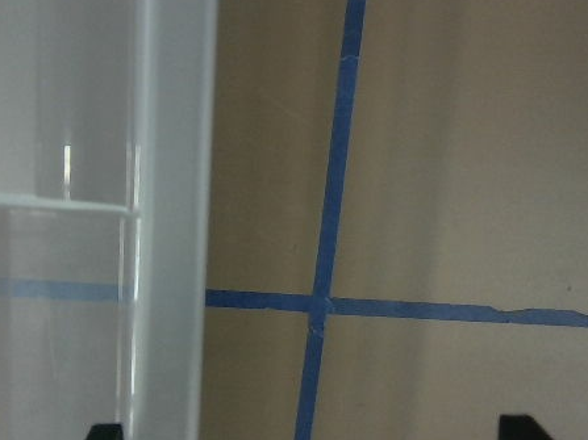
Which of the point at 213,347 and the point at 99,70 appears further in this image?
the point at 213,347

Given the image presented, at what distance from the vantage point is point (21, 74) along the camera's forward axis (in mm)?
293

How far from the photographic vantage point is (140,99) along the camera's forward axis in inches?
12.02

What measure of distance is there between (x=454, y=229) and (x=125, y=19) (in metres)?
0.209

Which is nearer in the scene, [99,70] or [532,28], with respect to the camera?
[99,70]

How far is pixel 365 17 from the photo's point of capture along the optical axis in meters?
0.316

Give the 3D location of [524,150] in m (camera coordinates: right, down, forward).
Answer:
(0.128, -0.039, 0.347)

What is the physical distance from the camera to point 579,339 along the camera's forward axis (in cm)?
38.0

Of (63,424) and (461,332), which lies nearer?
(63,424)

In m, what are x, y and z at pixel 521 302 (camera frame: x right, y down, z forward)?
(0.134, 0.049, 0.368)

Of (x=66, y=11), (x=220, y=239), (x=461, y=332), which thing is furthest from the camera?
(x=461, y=332)

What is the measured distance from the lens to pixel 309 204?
1.091ft

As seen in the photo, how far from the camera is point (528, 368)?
0.378 m

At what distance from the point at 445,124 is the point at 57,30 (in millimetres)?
206

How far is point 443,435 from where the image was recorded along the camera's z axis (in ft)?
1.241

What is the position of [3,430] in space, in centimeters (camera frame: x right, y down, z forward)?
(-16.0, 11.6, 33.0)

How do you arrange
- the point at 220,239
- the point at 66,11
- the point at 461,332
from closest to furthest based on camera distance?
1. the point at 66,11
2. the point at 220,239
3. the point at 461,332

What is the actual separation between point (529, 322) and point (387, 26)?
19.2 centimetres

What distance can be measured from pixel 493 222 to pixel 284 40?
15.6 cm

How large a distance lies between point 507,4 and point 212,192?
0.607 feet

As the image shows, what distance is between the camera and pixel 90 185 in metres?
0.310

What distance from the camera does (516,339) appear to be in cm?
37.2

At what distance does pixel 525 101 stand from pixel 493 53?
33mm
